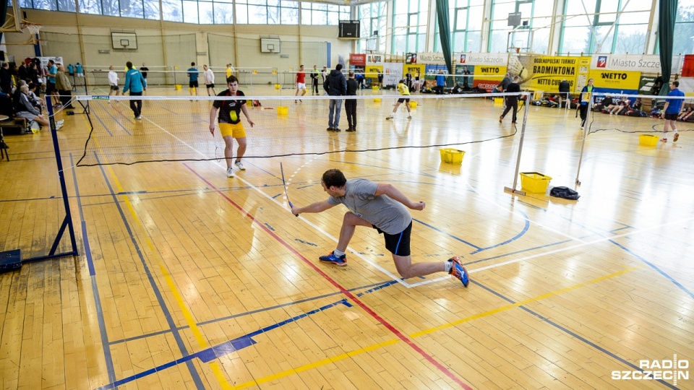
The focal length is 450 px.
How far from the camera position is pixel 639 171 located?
11.7 metres

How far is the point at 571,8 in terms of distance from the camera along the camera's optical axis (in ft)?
95.1

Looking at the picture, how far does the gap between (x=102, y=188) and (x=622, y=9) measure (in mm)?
28727

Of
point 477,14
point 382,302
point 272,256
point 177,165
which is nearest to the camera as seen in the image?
point 382,302

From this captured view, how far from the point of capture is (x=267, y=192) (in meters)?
9.19

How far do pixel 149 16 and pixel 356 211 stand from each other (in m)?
38.5

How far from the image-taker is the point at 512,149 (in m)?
14.5

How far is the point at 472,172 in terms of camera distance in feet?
37.2

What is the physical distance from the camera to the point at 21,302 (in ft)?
16.0

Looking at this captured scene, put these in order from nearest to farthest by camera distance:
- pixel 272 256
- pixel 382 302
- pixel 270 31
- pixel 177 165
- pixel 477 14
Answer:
pixel 382 302, pixel 272 256, pixel 177 165, pixel 477 14, pixel 270 31

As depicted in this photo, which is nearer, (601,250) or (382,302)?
(382,302)

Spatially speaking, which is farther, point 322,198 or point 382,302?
point 322,198

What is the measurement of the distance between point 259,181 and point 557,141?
36.7ft

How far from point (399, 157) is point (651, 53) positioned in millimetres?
20500

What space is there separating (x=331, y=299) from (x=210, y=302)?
4.44 ft

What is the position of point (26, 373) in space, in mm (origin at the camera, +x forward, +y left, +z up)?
(3832, 2736, -1520)

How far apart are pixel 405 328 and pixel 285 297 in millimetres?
1433

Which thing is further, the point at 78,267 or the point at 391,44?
the point at 391,44

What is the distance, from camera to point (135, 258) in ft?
19.7

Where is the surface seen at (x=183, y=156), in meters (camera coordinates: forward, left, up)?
(11.80, 4.30, 1.02)

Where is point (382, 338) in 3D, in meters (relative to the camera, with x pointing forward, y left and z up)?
(4.45, -0.35, -1.42)

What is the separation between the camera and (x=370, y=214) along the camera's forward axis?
5.11 meters

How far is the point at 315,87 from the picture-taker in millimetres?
33031
